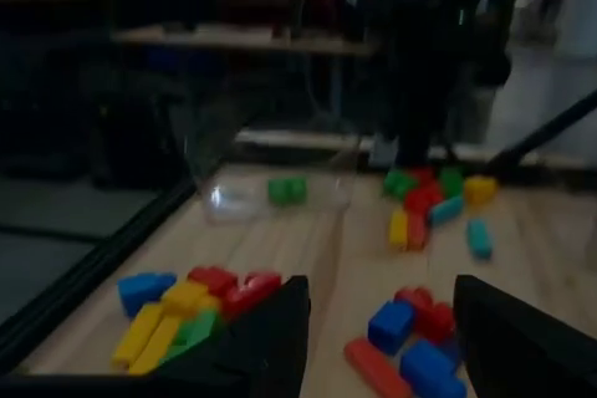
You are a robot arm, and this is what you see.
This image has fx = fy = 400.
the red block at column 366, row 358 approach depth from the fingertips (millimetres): 219
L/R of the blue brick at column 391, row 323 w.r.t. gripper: right
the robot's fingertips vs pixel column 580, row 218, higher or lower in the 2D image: lower
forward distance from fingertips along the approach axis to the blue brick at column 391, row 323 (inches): 9.5
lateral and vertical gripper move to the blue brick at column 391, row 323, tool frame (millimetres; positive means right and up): 28, -168
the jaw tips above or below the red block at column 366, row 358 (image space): above
